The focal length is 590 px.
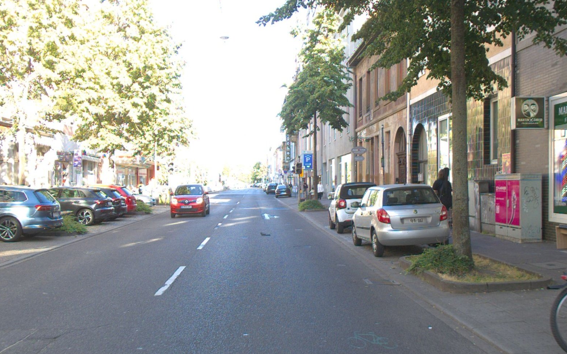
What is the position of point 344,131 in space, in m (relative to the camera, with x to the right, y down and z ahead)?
(4.40, -3.15, 42.88)

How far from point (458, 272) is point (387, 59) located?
483 cm

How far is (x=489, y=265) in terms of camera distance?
10377 millimetres

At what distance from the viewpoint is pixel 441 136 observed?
21.5m

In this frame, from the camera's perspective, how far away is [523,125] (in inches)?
533

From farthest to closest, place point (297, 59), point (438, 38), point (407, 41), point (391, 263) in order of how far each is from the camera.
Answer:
point (297, 59) → point (407, 41) → point (391, 263) → point (438, 38)

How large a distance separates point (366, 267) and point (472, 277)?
2.58 m

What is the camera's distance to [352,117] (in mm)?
38998

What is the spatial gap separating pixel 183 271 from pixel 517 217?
8.13 m

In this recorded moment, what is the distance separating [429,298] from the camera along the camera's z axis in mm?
8186

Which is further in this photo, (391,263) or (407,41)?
(407,41)

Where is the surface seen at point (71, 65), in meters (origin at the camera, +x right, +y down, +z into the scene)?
(-6.48, -3.24, 17.85)

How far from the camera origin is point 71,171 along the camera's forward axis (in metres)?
39.6

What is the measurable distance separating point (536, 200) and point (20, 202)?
13.1 metres

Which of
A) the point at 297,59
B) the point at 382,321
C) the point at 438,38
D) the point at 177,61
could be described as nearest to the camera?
the point at 382,321

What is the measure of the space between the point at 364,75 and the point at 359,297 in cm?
2857

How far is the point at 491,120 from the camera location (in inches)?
663

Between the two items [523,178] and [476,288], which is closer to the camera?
[476,288]

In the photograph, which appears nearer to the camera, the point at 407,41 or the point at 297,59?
the point at 407,41

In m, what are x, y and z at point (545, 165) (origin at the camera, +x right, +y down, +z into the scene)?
(6.07, -0.27, 13.77)

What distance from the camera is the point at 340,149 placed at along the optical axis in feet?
147

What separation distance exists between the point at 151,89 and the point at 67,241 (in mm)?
13454

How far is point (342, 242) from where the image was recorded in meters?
16.0
